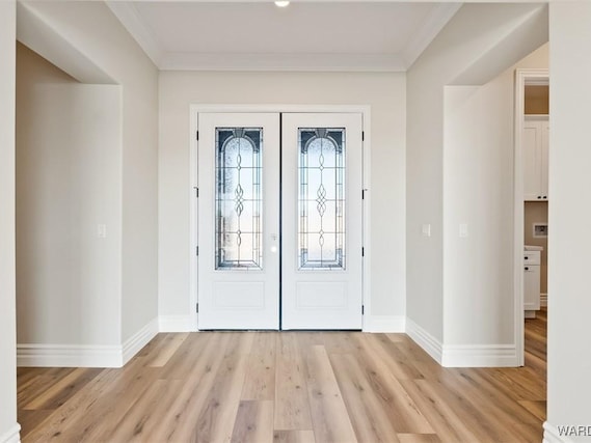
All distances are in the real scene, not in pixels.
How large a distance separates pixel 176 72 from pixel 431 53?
8.43 feet

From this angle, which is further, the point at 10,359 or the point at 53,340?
the point at 53,340

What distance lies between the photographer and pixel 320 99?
13.4 ft

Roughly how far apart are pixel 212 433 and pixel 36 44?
2577 mm

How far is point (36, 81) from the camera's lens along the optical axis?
303 cm

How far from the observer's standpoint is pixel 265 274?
13.4 feet

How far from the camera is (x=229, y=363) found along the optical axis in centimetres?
316

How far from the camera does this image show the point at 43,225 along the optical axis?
9.97 feet

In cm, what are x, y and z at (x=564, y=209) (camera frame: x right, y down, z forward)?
(134, -6, 194)

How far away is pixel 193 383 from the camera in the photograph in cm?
277

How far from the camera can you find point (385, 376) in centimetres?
296

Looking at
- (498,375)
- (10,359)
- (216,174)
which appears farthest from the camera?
(216,174)

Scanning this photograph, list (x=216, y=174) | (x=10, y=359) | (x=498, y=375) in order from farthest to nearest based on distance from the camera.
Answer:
1. (x=216, y=174)
2. (x=498, y=375)
3. (x=10, y=359)

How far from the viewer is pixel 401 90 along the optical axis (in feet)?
13.5

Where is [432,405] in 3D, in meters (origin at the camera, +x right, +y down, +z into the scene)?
(0.90, 1.21, 2.52)

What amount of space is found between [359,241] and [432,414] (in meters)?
2.00

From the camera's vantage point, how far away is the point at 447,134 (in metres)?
3.19

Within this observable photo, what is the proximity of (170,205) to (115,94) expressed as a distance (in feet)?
4.27

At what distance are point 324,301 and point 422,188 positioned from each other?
155 centimetres

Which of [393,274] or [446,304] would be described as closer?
[446,304]

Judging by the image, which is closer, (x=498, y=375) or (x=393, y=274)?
(x=498, y=375)

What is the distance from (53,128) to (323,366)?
296 cm

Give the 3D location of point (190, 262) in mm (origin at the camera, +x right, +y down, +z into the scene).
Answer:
(-1129, 446, 4025)
